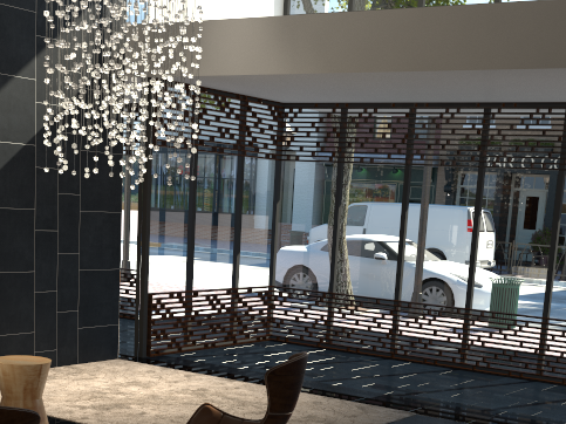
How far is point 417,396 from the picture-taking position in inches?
360

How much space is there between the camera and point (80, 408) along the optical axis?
7766 millimetres

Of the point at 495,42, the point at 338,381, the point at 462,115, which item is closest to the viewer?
the point at 495,42

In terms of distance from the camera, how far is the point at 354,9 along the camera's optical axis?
11846mm

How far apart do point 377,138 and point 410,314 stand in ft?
6.45

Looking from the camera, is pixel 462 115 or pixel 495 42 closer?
pixel 495 42

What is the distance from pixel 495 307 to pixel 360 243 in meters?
1.79

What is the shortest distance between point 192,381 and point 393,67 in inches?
128

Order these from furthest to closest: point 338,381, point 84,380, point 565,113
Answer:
point 565,113 → point 338,381 → point 84,380

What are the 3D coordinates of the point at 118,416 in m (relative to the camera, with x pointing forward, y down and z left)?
(7.56, 1.54, 1.25)

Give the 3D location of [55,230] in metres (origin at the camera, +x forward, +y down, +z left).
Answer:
(9.52, 0.18, 2.10)

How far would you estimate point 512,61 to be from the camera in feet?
27.3

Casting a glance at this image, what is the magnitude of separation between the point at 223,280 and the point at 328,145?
6.46 ft

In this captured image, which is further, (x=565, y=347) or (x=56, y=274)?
(x=565, y=347)

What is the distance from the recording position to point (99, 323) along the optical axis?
10018 mm

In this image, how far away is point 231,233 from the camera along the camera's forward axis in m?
11.7

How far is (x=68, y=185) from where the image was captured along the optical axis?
31.6 feet

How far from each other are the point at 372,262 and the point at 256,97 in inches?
88.8

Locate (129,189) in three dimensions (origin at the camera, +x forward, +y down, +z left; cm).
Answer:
(1032, -21, 153)

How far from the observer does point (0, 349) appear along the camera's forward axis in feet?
29.5

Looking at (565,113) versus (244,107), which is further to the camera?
(244,107)

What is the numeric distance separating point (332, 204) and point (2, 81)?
4.28 metres

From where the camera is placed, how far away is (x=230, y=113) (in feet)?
37.5
